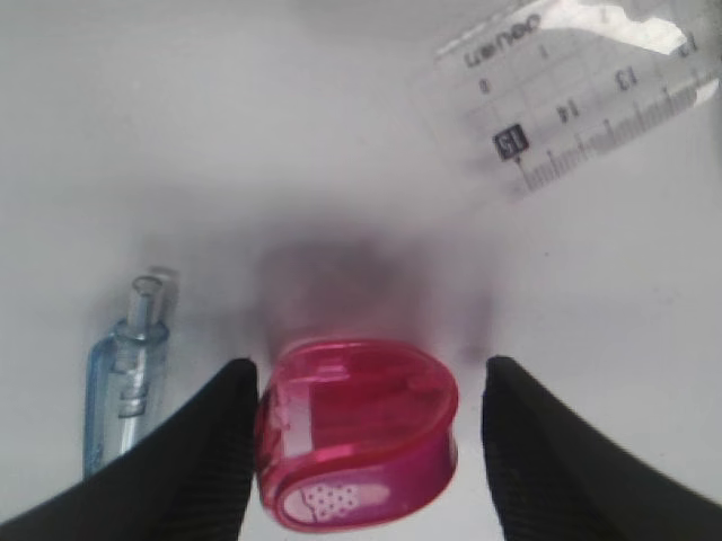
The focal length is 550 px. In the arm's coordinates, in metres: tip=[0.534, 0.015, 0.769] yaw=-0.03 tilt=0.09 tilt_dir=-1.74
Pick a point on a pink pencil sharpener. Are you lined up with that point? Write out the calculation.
Pink pencil sharpener: pixel (359, 428)
Where the gripper would land: (372, 397)
Gap right in the picture: about -0.002 m
Gap up in the picture: about 0.010 m (measured parallel to the ground, though from here the point appears below the landing spot)
Picture right, in the arm's axes = (cos(yaw), sin(yaw)) = (cos(-0.03), sin(-0.03)) = (1.000, -0.030)
Picture up, in the arm's axes = (-sin(yaw), cos(yaw)) = (0.030, 1.000)
Move = gap right * picture right + gap up * picture up = -0.002 * (1.000, -0.030) + 0.010 * (0.030, 1.000) = (-0.002, 0.010) m
Goal = tip + move = (0.534, 0.015) + (-0.002, 0.010) = (0.532, 0.025) m
Length of the move = sqrt((-0.002)^2 + 0.010^2) = 0.010 m
Lined up (within 0.02 m)? 0.010 < 0.02, so yes
